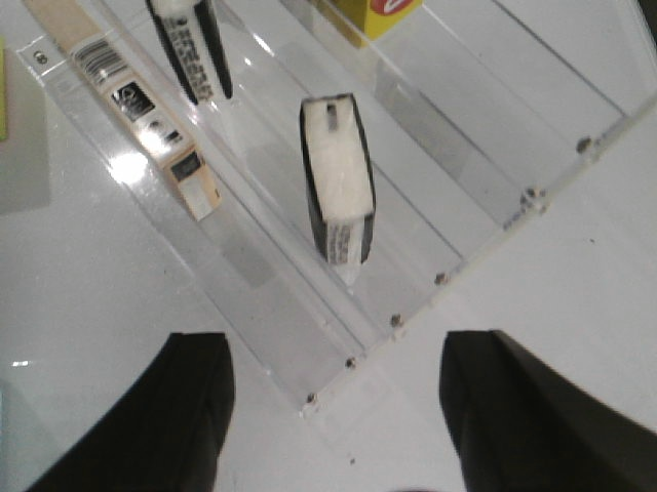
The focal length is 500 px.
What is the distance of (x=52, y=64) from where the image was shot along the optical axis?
380 millimetres

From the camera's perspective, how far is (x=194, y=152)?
274mm

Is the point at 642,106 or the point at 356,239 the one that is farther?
the point at 642,106

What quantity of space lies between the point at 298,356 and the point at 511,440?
25.2 centimetres

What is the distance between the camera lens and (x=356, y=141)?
0.673ft

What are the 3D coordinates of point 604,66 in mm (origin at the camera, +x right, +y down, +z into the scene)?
(221, -133, 403)

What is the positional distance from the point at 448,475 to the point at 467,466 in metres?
0.239

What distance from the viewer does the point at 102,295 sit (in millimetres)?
333

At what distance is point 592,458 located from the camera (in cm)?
6.9

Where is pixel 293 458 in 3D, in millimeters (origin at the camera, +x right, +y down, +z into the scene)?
(-19, 136, 308)

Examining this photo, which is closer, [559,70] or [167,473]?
[167,473]

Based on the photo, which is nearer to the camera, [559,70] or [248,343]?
[248,343]

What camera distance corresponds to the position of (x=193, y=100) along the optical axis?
287mm

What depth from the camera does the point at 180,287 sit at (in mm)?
336

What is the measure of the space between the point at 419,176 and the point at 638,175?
16.1 cm

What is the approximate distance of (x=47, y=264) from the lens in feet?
1.108

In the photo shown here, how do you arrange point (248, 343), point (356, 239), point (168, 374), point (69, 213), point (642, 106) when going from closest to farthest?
point (168, 374) < point (356, 239) < point (248, 343) < point (69, 213) < point (642, 106)

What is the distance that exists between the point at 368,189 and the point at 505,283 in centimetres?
18.5

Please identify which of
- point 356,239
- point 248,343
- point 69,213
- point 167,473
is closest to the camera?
point 167,473

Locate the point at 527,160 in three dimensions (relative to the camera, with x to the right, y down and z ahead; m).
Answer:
(0.148, -0.054, 0.373)

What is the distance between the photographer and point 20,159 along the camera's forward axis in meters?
0.360

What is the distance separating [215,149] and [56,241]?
0.123 m

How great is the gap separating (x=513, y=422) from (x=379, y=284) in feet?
0.838
